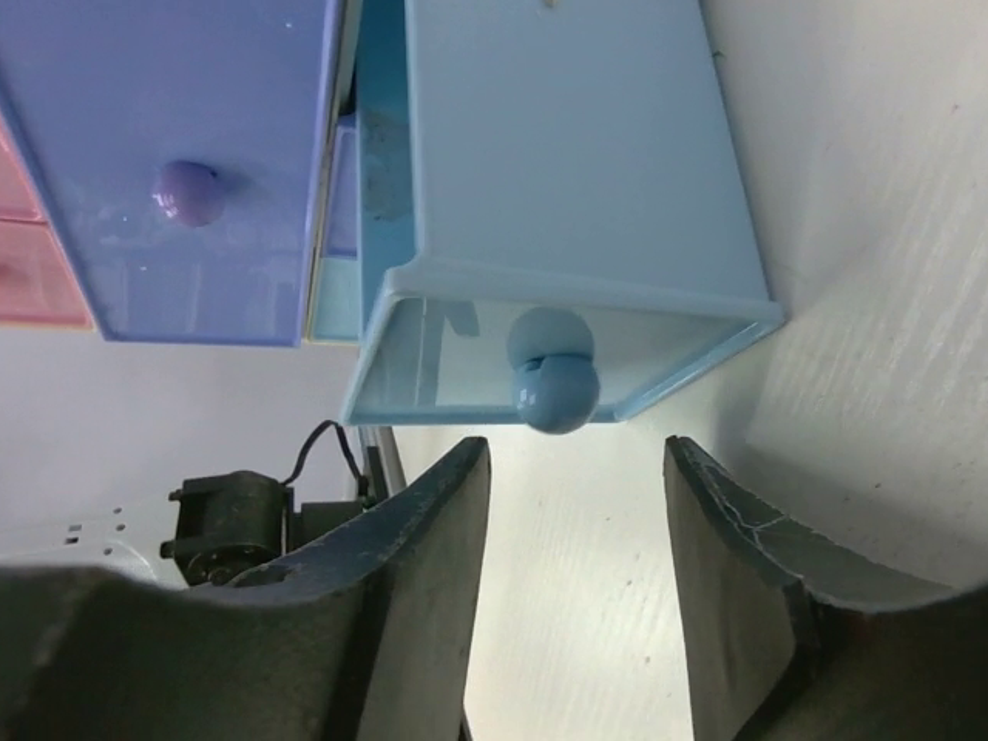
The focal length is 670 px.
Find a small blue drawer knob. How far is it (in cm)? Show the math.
Position in the image: (187, 189)
Edge pixels: (182, 225), (197, 163)
Span in pixels = sqrt((197 - 182)**2 + (225 - 163)**2) = 64 px
True span ~ 1.9 cm
Depth = focal length * true span / span in pixels = 670 * 1.9 / 64 = 19.9 cm
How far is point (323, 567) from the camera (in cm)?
7.7
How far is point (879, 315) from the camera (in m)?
0.111
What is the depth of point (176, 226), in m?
0.219
